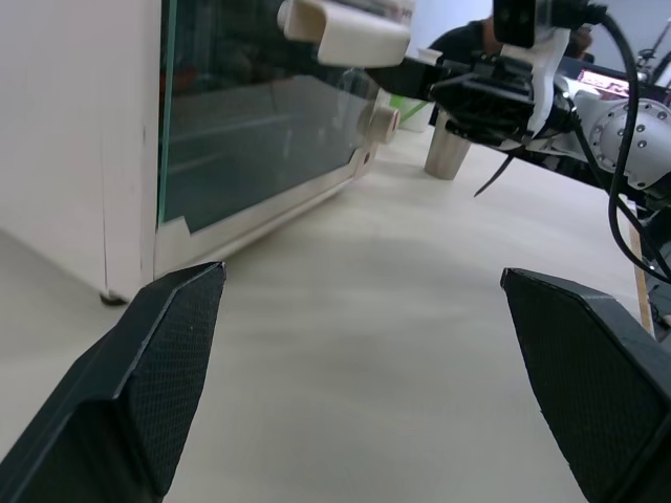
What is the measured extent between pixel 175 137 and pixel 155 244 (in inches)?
2.20

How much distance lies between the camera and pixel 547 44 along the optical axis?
10.33 inches

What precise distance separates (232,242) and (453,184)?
36.9 cm

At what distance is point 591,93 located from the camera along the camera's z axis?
0.311 meters

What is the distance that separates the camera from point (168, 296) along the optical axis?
7.3cm

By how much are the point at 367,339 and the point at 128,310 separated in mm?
219

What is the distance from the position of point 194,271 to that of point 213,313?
0.011m

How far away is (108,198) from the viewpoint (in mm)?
201

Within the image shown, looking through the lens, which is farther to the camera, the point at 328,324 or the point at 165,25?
the point at 328,324

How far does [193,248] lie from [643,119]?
0.326 meters

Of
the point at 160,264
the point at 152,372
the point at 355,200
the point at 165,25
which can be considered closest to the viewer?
the point at 152,372

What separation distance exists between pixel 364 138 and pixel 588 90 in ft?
0.634

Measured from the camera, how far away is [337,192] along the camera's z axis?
1.372ft

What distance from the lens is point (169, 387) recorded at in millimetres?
68

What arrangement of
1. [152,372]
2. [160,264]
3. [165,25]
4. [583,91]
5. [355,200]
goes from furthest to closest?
1. [355,200]
2. [583,91]
3. [160,264]
4. [165,25]
5. [152,372]

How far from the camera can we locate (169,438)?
0.225ft

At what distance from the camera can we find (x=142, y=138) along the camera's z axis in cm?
17.5

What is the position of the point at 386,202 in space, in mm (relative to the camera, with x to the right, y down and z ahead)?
(56, -56, 458)

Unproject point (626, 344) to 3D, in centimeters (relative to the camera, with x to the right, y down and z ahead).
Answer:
(4.5, 1.4, 6.4)

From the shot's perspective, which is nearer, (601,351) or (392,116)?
(601,351)

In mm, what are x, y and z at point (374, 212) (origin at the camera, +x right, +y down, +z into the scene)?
(41, -43, 432)

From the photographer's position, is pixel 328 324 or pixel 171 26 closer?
pixel 171 26

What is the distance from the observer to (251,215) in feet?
0.927
